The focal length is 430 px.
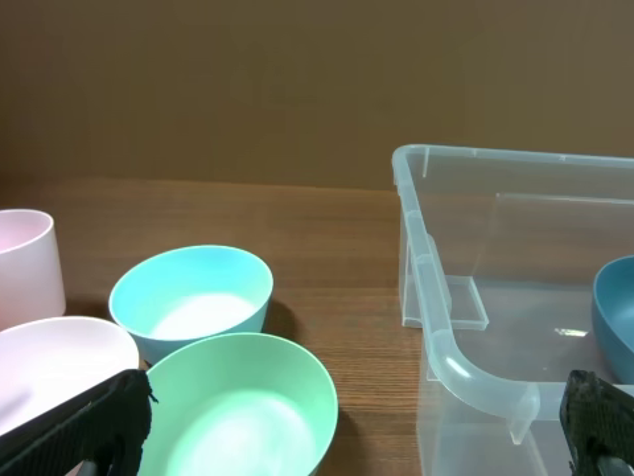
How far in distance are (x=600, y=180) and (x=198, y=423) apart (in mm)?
375

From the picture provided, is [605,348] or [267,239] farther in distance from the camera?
[267,239]

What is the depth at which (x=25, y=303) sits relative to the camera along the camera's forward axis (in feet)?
1.11

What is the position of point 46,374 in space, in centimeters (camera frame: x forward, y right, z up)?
(31.0, -18.4, -9.4)

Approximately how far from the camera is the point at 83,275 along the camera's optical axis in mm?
432

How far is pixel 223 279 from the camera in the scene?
401 millimetres

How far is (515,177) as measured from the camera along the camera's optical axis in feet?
1.19

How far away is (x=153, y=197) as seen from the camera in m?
0.59

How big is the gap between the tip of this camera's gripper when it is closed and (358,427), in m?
0.20

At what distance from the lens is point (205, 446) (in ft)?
0.88

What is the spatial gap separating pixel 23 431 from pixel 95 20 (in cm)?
60.0

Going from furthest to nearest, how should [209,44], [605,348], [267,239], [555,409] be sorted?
[209,44] > [267,239] > [605,348] > [555,409]

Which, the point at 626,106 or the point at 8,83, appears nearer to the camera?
the point at 626,106

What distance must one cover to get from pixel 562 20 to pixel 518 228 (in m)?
0.29

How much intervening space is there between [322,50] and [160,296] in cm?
34.9

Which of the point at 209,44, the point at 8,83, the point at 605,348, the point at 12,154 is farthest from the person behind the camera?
the point at 12,154

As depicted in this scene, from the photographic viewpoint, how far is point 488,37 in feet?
1.65

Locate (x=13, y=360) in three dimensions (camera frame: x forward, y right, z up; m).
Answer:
(0.299, -0.198, -0.080)

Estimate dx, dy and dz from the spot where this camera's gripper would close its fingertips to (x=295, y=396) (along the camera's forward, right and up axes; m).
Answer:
(0.187, -0.022, -0.069)

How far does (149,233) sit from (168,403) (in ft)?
0.90

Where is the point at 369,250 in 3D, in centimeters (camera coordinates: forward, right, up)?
(47.3, 5.8, -1.4)

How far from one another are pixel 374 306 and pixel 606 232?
0.755 ft

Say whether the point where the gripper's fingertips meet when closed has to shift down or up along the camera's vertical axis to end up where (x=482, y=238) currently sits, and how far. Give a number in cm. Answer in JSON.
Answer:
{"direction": "up", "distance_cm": 3.3}

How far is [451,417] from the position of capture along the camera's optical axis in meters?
0.18

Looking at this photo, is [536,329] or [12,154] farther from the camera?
[12,154]

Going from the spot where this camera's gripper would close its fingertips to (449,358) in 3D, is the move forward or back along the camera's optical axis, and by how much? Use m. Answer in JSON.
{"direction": "forward", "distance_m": 0.056}

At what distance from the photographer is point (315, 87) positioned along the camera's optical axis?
1.822ft
